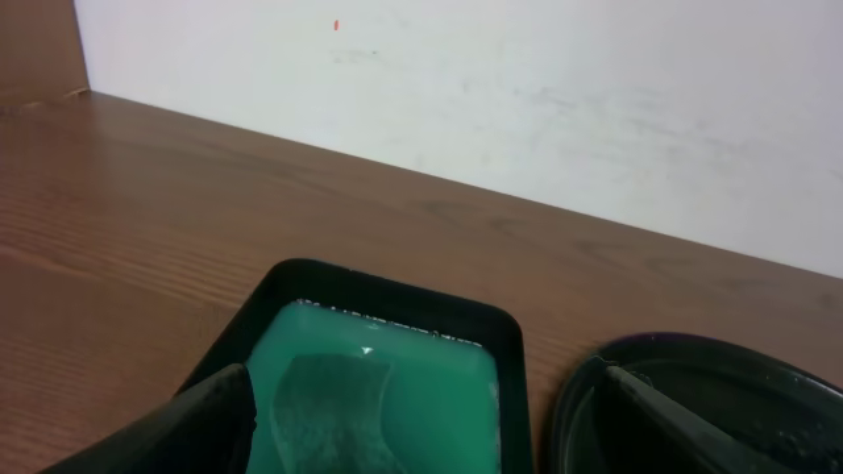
Moving straight along its axis, the tool tip reaches the level of the green sponge after 11 cm.
Measured sideways from the fingers, the position of the green sponge is 5 cm to the left.
Viewed through the wrist-mounted camera, the green sponge is displaced vertically from the gripper's boresight by 12 cm down.
